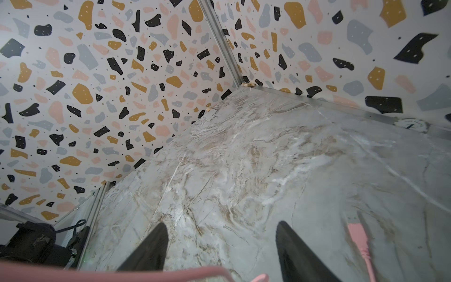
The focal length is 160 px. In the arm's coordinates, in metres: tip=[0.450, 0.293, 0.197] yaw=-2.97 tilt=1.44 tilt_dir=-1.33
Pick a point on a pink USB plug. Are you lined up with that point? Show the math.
Pink USB plug: pixel (356, 234)
Spot straight below the gripper: below the picture
Gap right in the picture ≈ 0.106 m
Gap up in the picture ≈ 0.048 m
Picture right, in the arm's axes = (cos(yaw), sin(yaw)) = (cos(-2.97), sin(-2.97)) = (-0.985, -0.171)
Picture up, in the arm's axes = (-sin(yaw), cos(yaw)) = (0.171, -0.985)
Move = gap right × picture right + gap up × picture up = 0.106 × (-0.985, -0.171) + 0.048 × (0.171, -0.985) = (-0.096, -0.065) m
Target = tip + move = (0.450, 0.293) + (-0.096, -0.065) = (0.354, 0.228) m
Distance to move = √((-0.096)² + (-0.065)²) = 0.116 m
Lined up (within 0.02 m)? 0.116 ≥ 0.02, so no
